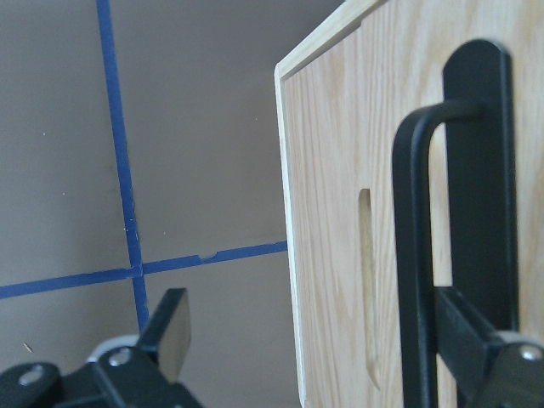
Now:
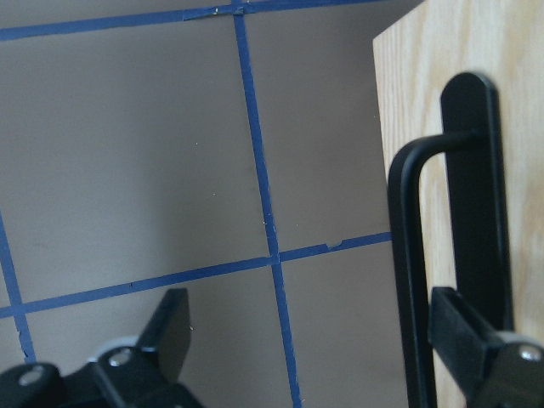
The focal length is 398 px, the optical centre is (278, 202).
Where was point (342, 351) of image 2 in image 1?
[214, 375]
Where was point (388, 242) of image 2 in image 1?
[272, 254]
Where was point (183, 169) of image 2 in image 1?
[25, 163]
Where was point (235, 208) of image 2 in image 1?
[90, 211]
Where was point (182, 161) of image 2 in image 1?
[24, 153]
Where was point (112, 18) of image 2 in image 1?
out of view
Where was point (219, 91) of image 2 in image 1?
[75, 76]
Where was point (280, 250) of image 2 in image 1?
[143, 261]
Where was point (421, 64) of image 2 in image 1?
moved
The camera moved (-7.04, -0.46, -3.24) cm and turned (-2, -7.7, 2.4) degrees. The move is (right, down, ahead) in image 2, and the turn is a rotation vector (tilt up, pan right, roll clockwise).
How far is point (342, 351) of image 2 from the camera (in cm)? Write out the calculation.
Match in image 1: (214, 375)
Lens distortion: small
Corrected for the turn = (214, 375) rotated by (2, 7.7, -2.4) degrees = (275, 358)
Parallax in x = 275 - 342 = -67 px
Pixels from centre = 275 - 278 = -3 px
Depth = (focal length * move right - pixels from centre * move ahead) / parallax = (398 * (-7.04) - (-3) * (-3.24)) / (-67) = (-2801.92 - 9.72) / (-67) = -2811.64 / (-67) = 42.0 cm
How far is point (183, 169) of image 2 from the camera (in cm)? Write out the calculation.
Match in image 1: (25, 163)
Lens distortion: small
Corrected for the turn = (25, 163) rotated by (2, 7.7, -2.4) degrees = (92, 161)
Parallax in x = 92 - 183 = -91 px
Pixels from centre = 92 - 278 = -186 px
Depth = (focal length * move right - pixels from centre * move ahead) / parallax = (398 * (-7.04) - (-186) * (-3.24)) / (-91) = (-2801.92 - 602.64) / (-91) = -3404.56 / (-91) = 37.4 cm
